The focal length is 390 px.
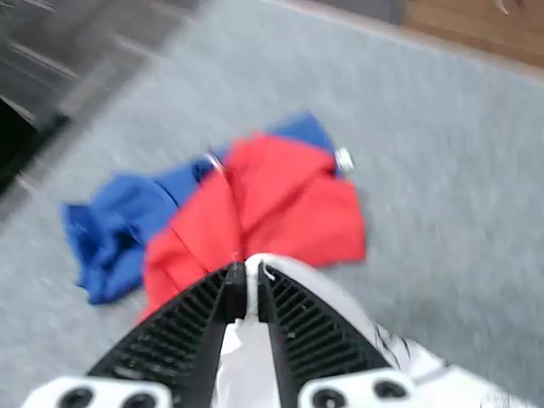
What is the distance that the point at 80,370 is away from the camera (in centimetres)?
35.6

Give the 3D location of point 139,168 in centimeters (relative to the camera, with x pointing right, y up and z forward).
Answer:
(-13.9, 3.6, 43.8)

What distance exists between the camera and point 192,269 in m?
0.339

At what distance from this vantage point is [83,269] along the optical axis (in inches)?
15.05

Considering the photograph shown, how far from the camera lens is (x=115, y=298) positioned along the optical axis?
0.377m

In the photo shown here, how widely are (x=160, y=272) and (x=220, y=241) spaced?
6.2 cm

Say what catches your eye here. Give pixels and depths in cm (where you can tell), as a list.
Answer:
- white shirt (352, 313)
- red shirt (272, 205): 34.9 cm

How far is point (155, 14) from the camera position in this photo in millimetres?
1607

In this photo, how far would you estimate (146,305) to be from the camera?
37.0 centimetres

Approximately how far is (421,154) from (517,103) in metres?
0.116

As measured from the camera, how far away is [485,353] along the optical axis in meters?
0.311

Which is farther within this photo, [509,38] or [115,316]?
[509,38]

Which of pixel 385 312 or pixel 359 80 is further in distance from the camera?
pixel 359 80

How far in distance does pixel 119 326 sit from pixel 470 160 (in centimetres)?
37.5

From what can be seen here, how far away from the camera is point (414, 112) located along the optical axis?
414mm

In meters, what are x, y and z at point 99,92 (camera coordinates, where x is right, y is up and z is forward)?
(-0.617, 0.408, 1.470)

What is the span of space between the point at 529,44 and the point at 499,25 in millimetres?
90

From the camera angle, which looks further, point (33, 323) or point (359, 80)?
point (359, 80)
